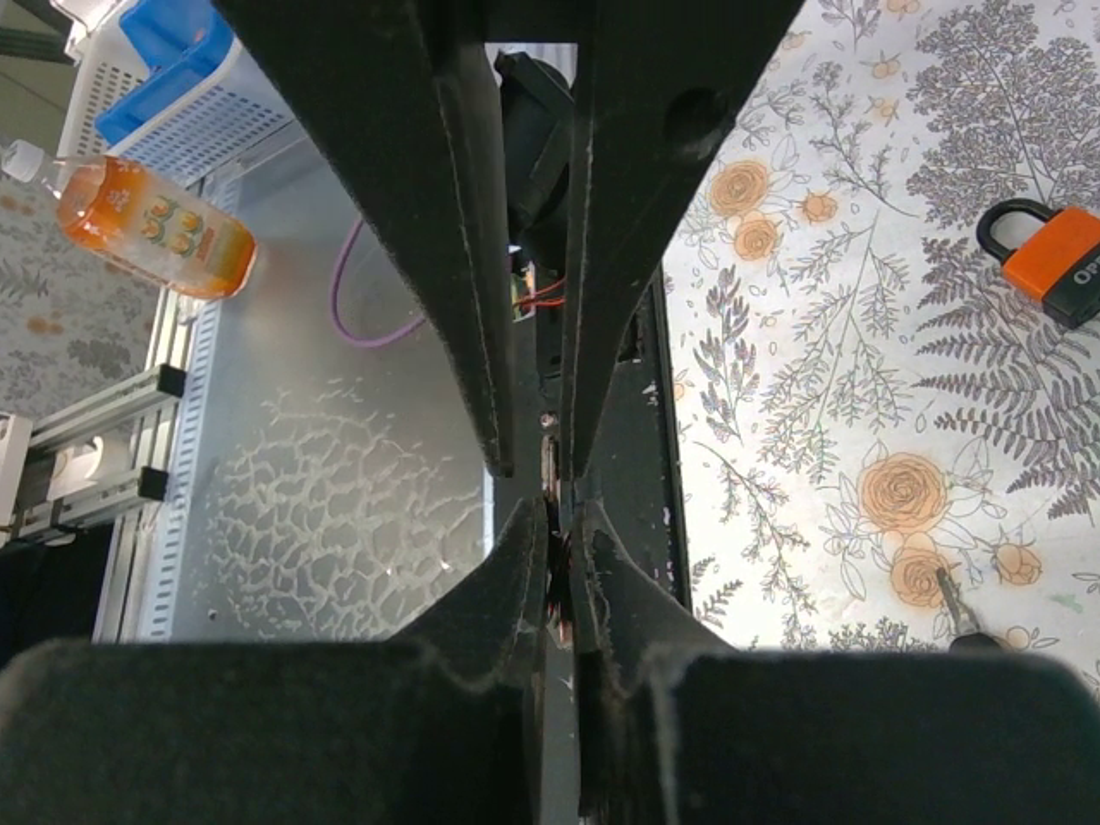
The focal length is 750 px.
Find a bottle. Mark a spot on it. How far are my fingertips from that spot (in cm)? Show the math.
Where the fingertips would meet: pixel (563, 512), depth ≈ 14.9 cm
Bottle: pixel (128, 215), depth ≈ 62.5 cm
Ahead = object depth - fingertip depth = 62.5 - 14.9 = 47.6 cm
Right of the fingertips ≈ -37.2 cm
Down from the fingertips ≈ -19.2 cm
Total distance = √(ahead² + right² + down²) = √(47.6² + (-37.2)² + (-19.2)²) = 63.4 cm
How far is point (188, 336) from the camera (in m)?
0.761
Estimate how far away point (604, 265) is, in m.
0.100
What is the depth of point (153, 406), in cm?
74.1
